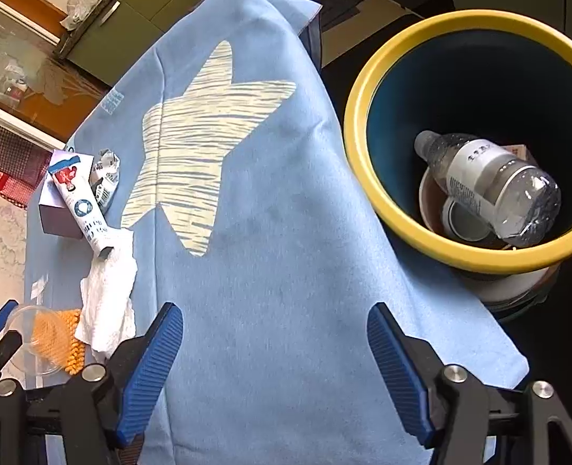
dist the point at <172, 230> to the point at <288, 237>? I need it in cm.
~11 centimetres.

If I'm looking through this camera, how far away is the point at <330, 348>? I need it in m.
~0.16 metres.

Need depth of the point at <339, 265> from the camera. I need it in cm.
~17 centimetres.

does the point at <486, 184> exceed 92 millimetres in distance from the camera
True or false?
True.

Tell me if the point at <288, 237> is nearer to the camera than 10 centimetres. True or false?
False.

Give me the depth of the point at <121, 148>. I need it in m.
~0.37 metres.

